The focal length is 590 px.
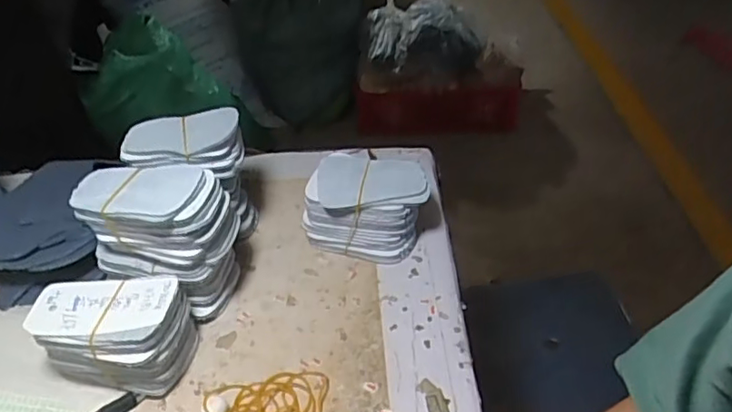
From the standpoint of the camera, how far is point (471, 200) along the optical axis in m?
1.75

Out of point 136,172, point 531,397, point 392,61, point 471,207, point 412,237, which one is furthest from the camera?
point 392,61

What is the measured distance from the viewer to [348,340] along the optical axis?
1.542 feet

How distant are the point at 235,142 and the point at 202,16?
174.0cm

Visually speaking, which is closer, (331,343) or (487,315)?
(331,343)

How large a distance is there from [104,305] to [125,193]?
85 millimetres

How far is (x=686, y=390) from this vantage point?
1.184ft

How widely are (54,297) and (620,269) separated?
1.61 m

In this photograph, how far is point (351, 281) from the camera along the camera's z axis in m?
0.52

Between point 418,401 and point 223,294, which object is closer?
point 418,401

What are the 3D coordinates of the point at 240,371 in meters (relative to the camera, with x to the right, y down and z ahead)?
(-0.097, 0.128, 0.455)

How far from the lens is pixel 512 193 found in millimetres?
1805

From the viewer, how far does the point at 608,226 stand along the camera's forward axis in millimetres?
1801

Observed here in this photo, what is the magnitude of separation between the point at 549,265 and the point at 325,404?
4.534 ft

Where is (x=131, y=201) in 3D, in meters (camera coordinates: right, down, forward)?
(-0.175, -0.003, 0.440)

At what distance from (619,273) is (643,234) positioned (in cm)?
19.8

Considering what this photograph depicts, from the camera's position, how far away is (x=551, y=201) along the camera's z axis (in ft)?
5.95

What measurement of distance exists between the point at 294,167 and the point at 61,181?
24.9 cm

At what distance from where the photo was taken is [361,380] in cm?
44.2

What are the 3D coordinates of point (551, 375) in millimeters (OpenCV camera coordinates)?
(253, 231, 806)

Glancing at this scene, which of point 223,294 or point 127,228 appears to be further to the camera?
point 223,294

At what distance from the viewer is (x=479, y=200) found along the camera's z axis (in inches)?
69.42

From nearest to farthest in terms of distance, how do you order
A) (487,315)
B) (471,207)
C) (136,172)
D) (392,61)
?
(136,172)
(487,315)
(471,207)
(392,61)
